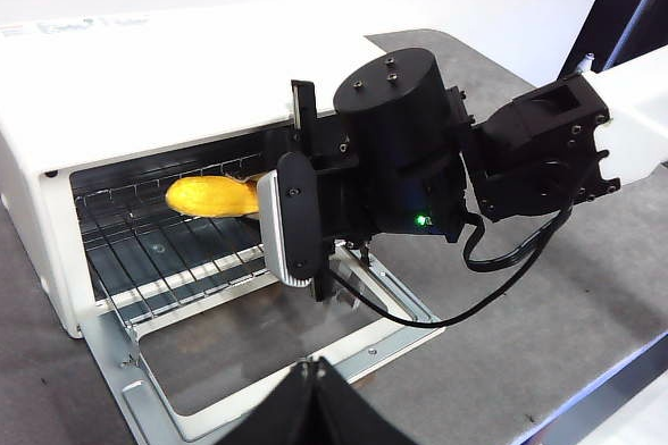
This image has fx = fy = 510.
Input: How far off are the gripper fingertips from the corn? Tell me briefly.
Output: 10.7 in.
Input: lateral/vertical alignment correction for the oven
Answer in a sentence.
Output: The offset is 4.5 in to the left and 2.8 in up.
Input: Determine if the end effector, advanced 6 in along its pointing direction, would still be short of the oven. Write 1 for yes and 0 for no.
Output: 1
